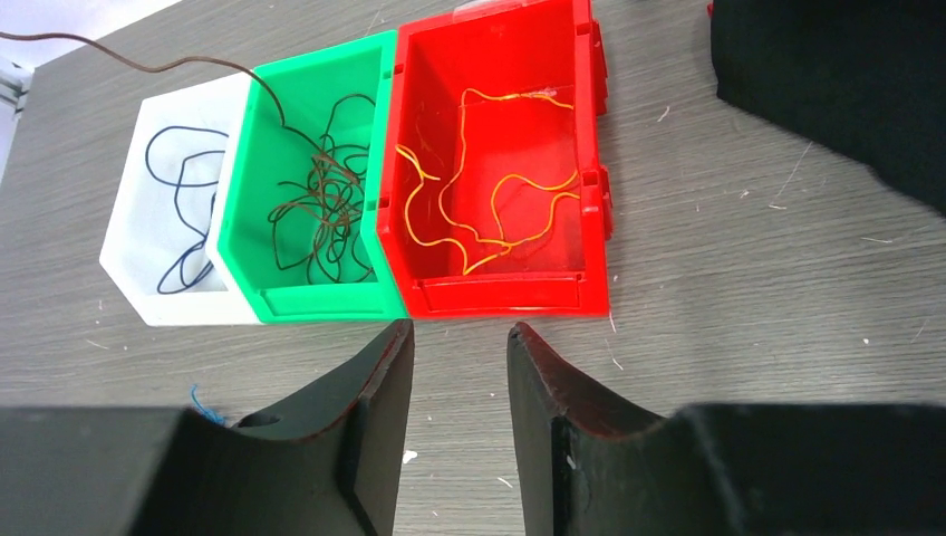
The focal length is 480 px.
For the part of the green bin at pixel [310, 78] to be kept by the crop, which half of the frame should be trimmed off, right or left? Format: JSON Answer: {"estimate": "right"}
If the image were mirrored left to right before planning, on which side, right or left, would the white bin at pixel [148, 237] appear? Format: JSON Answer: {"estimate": "right"}
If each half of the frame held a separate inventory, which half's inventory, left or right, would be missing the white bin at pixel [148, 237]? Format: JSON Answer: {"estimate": "right"}
